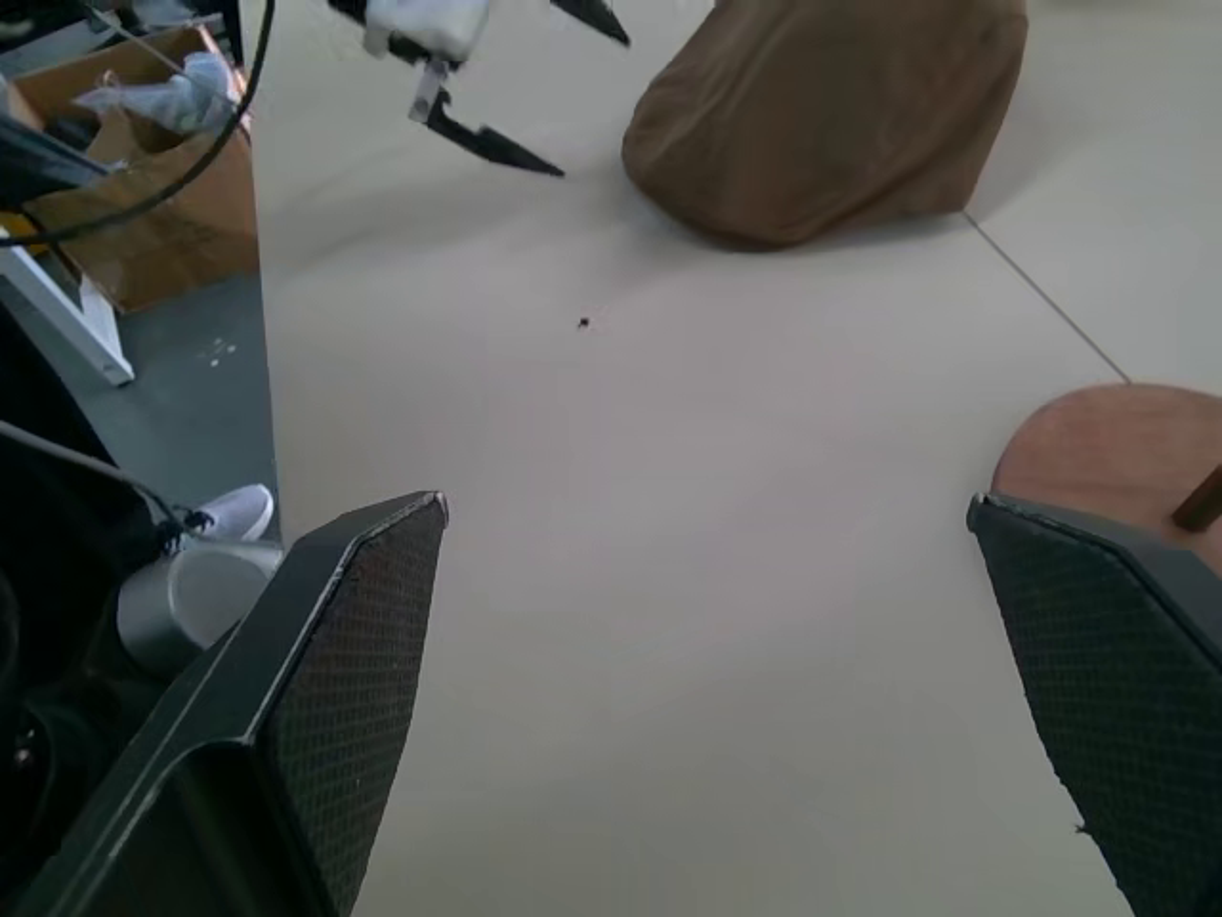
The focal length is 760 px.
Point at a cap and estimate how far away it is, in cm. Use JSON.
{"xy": [829, 107], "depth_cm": 39.0}
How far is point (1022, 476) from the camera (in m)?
0.297
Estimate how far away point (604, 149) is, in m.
0.470
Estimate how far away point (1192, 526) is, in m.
0.272
